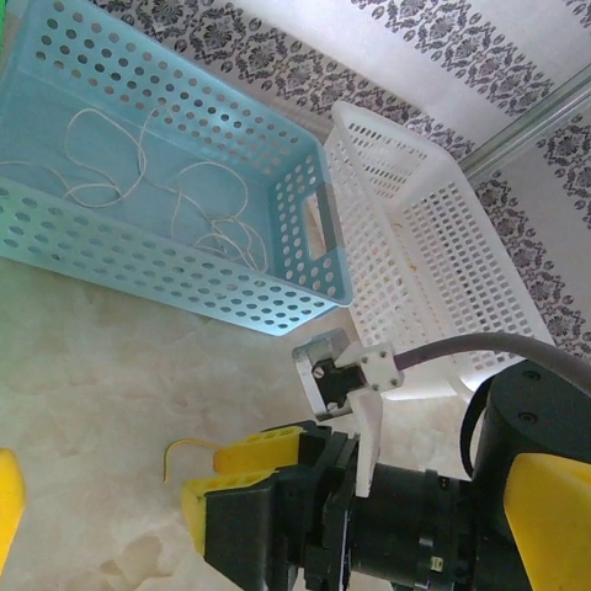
Query: Fingertips to the blue basket at (281, 310): how far (meters)? Digits only.
Result: 0.307
